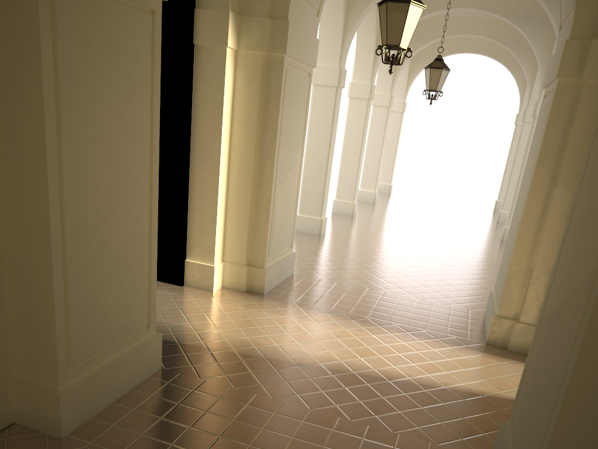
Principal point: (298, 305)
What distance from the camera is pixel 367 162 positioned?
19835mm

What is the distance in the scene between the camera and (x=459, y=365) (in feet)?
21.7

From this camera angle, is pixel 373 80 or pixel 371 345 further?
pixel 373 80

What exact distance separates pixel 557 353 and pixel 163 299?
5.72 metres

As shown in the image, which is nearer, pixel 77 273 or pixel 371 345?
pixel 77 273

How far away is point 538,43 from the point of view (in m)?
13.8

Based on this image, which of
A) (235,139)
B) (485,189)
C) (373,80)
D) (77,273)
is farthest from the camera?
(485,189)

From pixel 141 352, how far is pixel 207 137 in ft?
12.4

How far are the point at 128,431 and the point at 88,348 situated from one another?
80 centimetres

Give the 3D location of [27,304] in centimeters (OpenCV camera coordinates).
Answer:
(-216, -1, 406)

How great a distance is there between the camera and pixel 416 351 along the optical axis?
6889 mm

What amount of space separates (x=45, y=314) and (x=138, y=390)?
56.3 inches

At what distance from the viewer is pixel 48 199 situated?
3694mm

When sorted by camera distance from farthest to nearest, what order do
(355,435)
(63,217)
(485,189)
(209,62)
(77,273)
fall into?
(485,189)
(209,62)
(355,435)
(77,273)
(63,217)

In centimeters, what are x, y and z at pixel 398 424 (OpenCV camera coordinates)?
(100, 118, 513)

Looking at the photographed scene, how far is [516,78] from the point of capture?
20.8 m

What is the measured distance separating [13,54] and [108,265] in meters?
1.72

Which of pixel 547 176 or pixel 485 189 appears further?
pixel 485 189

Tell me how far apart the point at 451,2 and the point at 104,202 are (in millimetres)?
13727

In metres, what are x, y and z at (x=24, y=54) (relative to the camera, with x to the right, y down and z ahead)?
(-1.83, -1.67, 3.41)

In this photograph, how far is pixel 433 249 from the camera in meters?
13.2

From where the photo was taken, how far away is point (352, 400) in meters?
5.47

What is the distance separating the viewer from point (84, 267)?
13.8 ft
